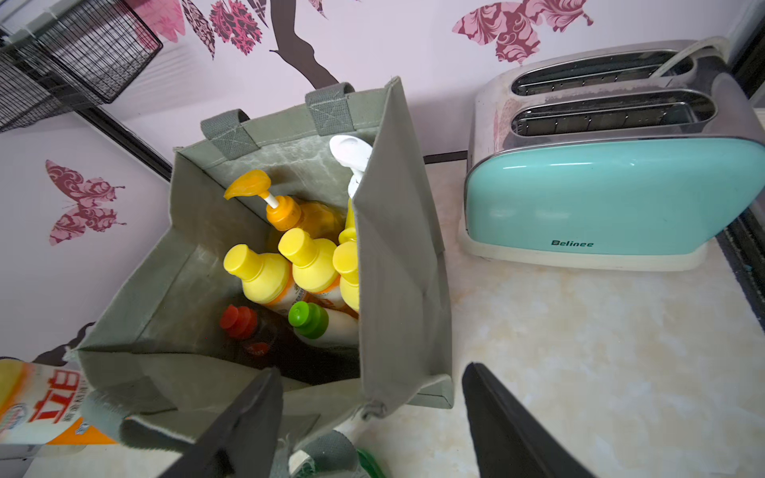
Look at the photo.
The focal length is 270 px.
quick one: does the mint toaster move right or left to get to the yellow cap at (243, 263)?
Left.
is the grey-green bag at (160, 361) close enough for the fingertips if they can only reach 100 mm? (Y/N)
N.
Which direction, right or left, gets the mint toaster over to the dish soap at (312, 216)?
Left.
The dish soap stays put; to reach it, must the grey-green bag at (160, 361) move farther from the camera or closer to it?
Farther.
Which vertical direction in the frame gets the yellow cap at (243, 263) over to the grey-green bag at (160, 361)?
Down.
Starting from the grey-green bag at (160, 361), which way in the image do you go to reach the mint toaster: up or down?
Up.
